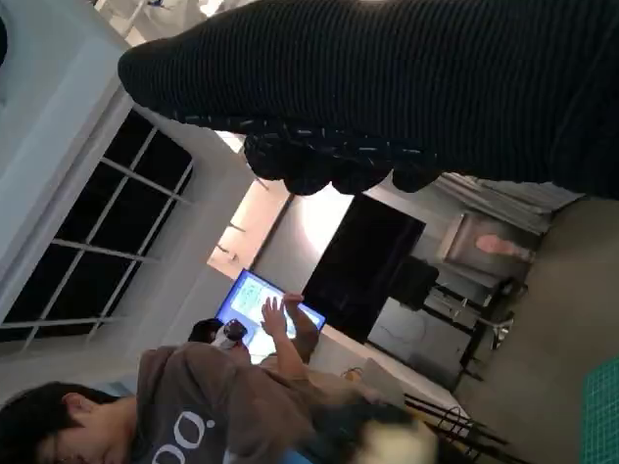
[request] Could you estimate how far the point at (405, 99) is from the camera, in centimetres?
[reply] It's about 6.5 centimetres away.
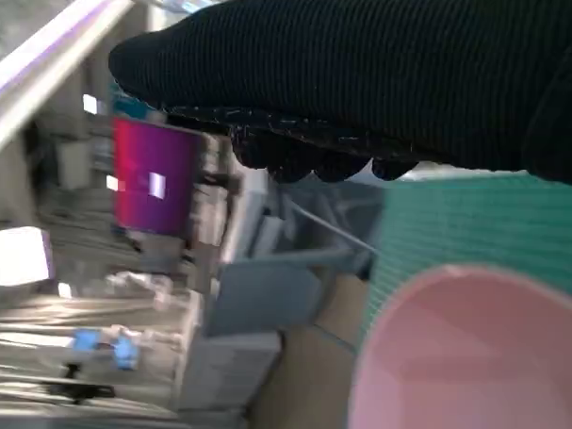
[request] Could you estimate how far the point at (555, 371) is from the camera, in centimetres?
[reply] It's about 20.9 centimetres away.
